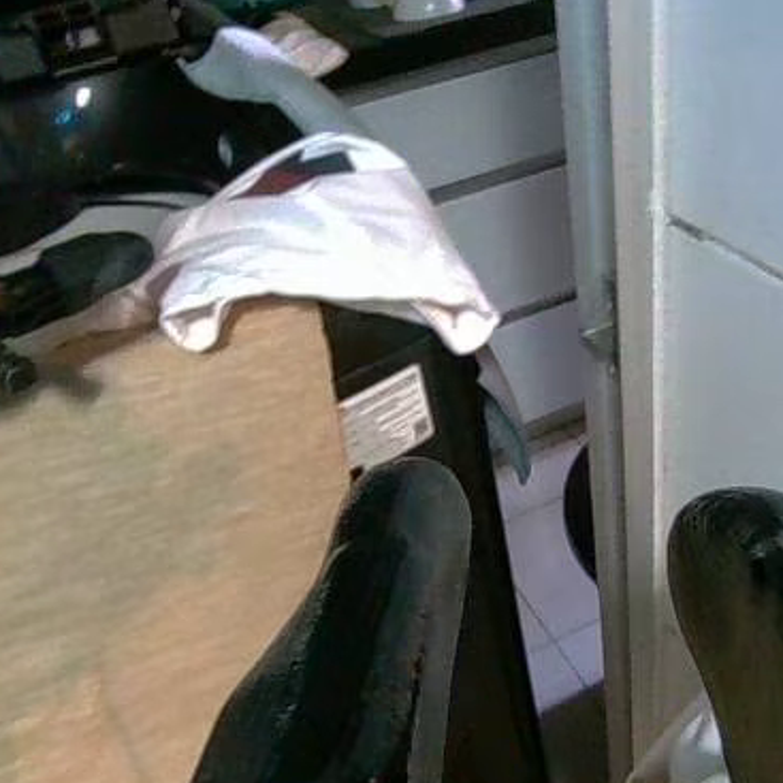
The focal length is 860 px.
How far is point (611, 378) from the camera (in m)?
0.41
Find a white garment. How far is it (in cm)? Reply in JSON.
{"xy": [350, 235], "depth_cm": 37.7}
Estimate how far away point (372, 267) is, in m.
0.38
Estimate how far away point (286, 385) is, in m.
0.39
